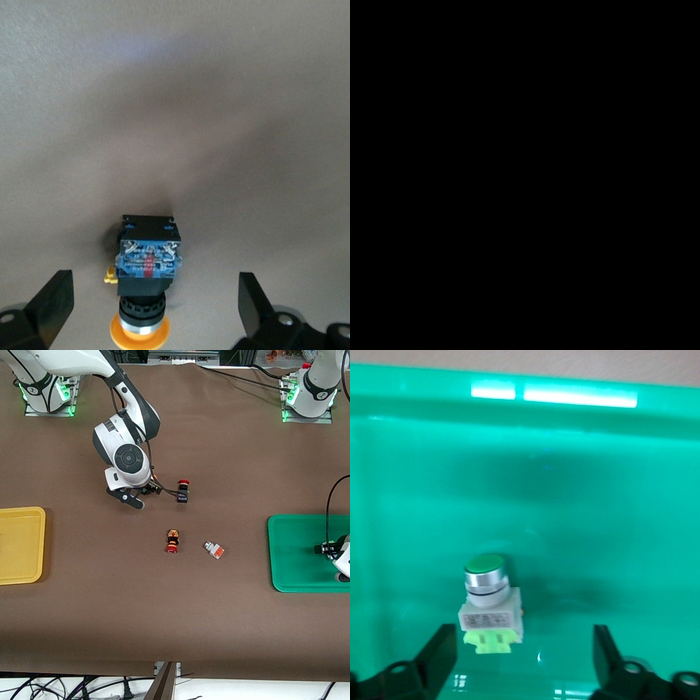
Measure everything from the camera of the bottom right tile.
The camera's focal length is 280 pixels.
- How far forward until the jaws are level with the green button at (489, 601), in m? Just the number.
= 0.021
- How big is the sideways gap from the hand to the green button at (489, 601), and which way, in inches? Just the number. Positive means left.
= 1.0
